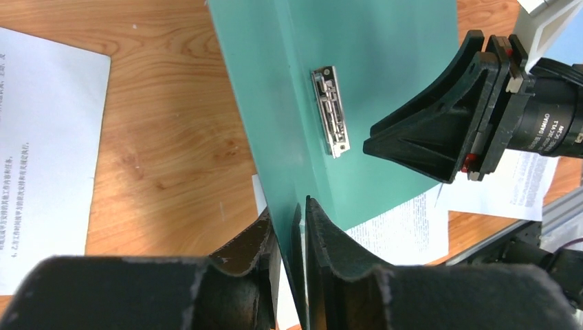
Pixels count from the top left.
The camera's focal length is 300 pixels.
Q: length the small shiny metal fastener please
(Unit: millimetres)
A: 101
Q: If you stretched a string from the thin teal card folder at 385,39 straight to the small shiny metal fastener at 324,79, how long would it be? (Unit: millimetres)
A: 95
